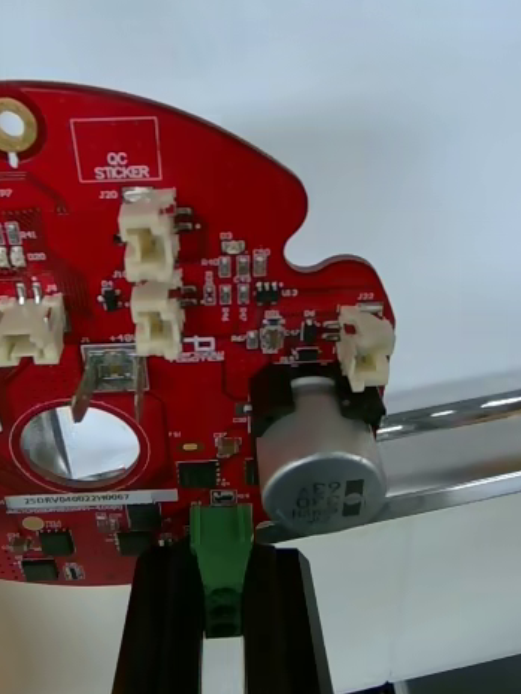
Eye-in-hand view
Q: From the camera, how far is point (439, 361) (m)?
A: Close to 0.228 m.
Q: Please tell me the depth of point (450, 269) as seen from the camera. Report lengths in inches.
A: Somewhere near 8.2 in.
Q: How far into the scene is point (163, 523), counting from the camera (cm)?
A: It's 11.6 cm away.
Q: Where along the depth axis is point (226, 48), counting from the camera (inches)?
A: 6.1 in, roughly.
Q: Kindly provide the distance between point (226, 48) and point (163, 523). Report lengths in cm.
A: Straight line: 12.2 cm.
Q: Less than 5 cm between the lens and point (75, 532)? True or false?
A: False.
